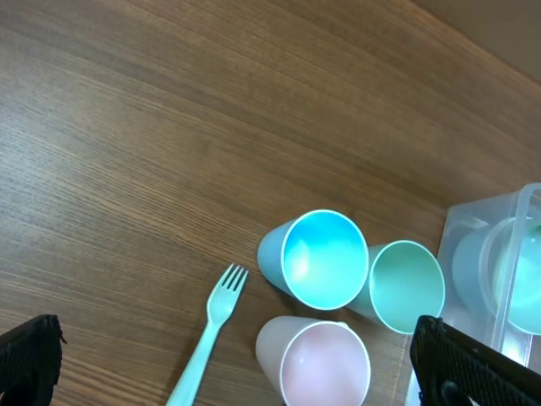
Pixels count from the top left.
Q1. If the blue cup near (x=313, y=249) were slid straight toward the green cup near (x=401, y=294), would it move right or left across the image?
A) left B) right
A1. B

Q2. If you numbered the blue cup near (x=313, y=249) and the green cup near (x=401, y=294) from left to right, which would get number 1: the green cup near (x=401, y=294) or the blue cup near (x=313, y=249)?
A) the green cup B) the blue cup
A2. B

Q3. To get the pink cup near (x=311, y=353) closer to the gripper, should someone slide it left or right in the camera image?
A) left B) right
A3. A

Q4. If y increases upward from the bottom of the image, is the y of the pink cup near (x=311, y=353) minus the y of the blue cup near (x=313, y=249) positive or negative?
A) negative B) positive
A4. A

